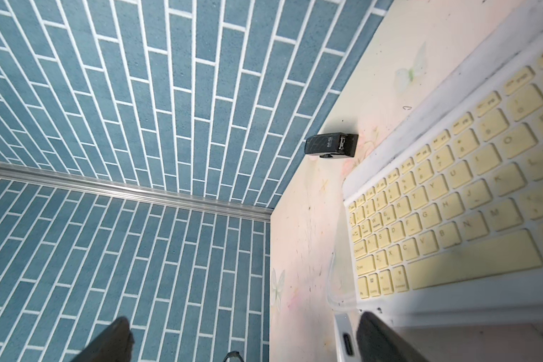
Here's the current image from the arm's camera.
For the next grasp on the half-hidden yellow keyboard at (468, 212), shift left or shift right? Right.
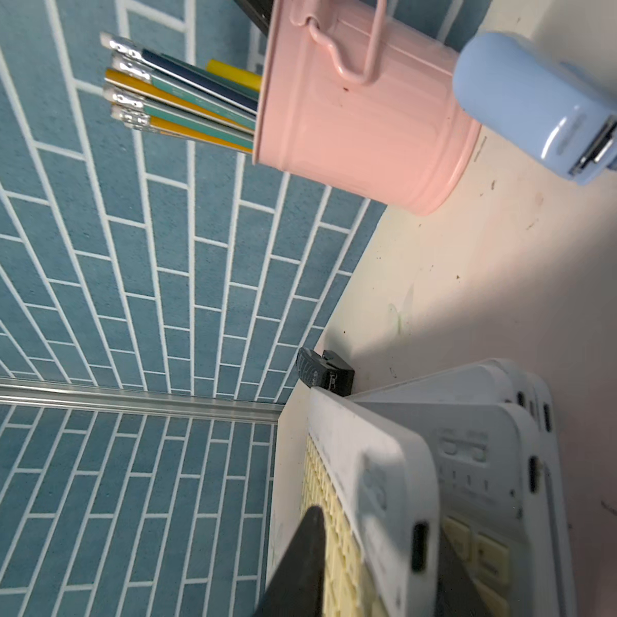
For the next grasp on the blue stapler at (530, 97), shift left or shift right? Right.
